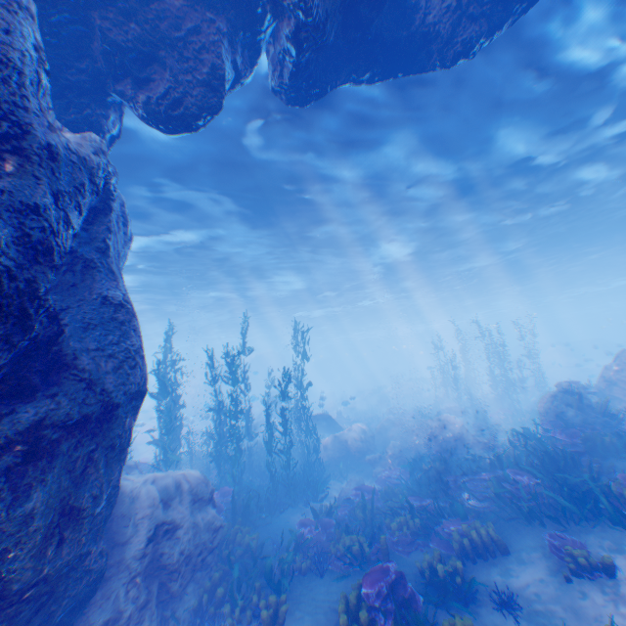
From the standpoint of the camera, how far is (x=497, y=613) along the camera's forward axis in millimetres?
6164

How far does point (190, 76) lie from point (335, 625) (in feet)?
35.5

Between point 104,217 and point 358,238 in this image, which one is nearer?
point 104,217

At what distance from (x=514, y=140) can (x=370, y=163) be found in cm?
533

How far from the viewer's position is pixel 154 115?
229 inches

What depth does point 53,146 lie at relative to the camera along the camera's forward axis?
399cm

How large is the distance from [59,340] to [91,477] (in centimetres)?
218

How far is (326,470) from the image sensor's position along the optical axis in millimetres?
16672

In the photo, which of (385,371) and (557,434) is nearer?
(557,434)

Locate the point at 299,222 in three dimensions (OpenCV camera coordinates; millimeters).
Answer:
(-676, -4634, 16031)

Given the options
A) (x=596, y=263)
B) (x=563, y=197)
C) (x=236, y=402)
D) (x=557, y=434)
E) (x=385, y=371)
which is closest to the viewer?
(x=557, y=434)

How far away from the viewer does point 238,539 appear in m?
8.88

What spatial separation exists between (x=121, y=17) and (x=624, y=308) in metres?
95.7

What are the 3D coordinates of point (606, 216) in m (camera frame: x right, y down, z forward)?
(18.05, -5.92, 19.22)

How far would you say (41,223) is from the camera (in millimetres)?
3695

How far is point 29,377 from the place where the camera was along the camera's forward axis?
3.94 m

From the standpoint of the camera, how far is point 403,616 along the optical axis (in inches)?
239

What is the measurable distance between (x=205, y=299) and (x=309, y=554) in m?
23.1

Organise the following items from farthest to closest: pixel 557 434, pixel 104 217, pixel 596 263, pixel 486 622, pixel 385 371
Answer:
pixel 385 371
pixel 596 263
pixel 557 434
pixel 486 622
pixel 104 217

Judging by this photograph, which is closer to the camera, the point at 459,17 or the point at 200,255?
the point at 459,17

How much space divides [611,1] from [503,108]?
9.75 feet

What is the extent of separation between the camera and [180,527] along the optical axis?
667cm

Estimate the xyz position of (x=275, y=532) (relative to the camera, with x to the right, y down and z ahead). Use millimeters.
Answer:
(-1203, 7016, 10000)
